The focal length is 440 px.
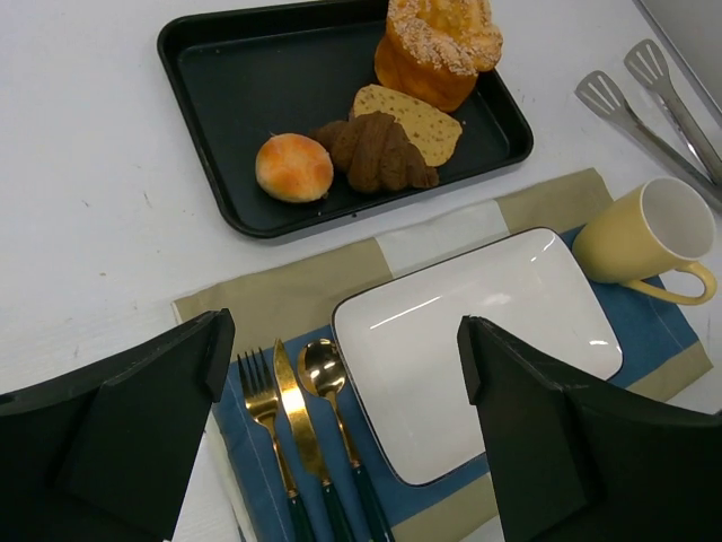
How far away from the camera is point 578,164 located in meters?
0.513

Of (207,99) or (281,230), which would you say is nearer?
(281,230)

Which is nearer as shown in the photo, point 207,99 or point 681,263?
point 681,263

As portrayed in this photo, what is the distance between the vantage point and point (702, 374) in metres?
0.452

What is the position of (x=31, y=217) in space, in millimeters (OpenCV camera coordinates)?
(-258, -45, 342)

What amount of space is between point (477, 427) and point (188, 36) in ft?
1.456

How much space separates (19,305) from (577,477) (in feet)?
1.239

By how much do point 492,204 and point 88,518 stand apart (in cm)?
42.5

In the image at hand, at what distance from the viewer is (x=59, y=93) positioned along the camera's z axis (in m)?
0.382

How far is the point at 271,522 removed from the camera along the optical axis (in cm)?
31.3

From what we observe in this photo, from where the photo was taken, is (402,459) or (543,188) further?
(543,188)

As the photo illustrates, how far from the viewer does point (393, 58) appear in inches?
17.38

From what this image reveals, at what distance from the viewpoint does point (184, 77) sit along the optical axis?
42.0 cm

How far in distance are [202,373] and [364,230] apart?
11.64 inches

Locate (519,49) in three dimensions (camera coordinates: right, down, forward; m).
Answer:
(0.199, -0.284, 0.553)

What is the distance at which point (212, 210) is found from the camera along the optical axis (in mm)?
382

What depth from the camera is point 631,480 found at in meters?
0.061

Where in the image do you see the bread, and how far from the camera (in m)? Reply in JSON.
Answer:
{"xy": [440, 45], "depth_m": 0.410}
